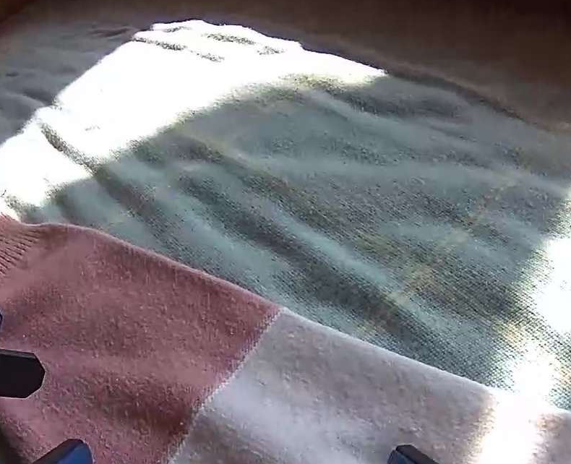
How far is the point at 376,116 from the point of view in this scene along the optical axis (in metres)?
0.322

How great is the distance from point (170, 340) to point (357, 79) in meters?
0.227

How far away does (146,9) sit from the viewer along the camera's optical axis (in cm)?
60.5

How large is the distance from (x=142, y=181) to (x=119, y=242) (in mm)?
60

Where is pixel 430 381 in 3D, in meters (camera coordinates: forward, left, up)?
(0.186, -0.054, -0.053)

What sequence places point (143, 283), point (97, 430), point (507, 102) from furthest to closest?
point (507, 102) → point (143, 283) → point (97, 430)

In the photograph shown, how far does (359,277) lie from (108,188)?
17.9 centimetres

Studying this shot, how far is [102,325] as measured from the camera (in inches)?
9.34

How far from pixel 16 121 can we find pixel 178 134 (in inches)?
8.25

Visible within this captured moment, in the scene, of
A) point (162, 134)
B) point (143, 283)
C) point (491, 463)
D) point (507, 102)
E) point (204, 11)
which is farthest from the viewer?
point (204, 11)

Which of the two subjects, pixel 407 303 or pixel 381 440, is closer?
pixel 381 440

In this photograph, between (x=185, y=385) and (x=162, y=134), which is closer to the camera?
(x=185, y=385)

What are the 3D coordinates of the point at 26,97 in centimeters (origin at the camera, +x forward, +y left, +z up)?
(49.8, 26.0, 14.7)

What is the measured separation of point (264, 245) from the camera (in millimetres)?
259

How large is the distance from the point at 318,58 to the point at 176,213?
0.586ft

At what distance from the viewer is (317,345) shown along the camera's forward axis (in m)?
0.209

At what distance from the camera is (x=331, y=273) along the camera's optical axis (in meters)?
0.237

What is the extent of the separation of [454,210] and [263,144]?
4.93 inches

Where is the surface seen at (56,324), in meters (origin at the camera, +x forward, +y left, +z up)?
(0.243, 0.111, -0.043)

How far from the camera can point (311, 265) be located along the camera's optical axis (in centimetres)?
24.3

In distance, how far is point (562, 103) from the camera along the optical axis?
298mm

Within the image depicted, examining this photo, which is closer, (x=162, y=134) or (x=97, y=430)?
(x=97, y=430)

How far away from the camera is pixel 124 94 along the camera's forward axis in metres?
0.429
